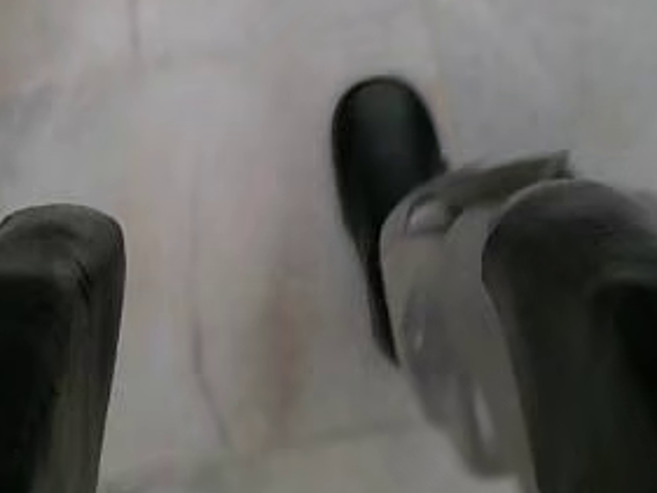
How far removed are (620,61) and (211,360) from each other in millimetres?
339

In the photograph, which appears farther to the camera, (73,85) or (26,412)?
(73,85)

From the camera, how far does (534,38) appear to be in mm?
634

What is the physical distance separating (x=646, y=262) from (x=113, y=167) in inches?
23.18

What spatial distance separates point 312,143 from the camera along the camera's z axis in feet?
2.110

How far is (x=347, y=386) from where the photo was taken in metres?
0.669

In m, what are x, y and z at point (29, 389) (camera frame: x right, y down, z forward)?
(-0.020, 0.010, 0.064)

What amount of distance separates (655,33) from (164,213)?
34.6 centimetres

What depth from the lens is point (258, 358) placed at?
2.180ft

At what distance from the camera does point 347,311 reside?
66.1cm

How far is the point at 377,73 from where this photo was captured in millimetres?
637

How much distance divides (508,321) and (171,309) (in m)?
0.573

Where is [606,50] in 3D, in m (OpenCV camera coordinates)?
(0.181, -0.130, 0.638)

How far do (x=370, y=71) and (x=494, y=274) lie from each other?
1.796ft

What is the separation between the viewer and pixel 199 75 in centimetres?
63.4

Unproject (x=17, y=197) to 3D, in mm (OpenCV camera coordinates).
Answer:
(-217, -34, 649)

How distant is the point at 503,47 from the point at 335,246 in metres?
0.173

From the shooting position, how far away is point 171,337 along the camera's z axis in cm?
66.0

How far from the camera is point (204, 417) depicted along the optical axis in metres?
0.670

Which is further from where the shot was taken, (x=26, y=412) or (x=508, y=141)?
(x=508, y=141)
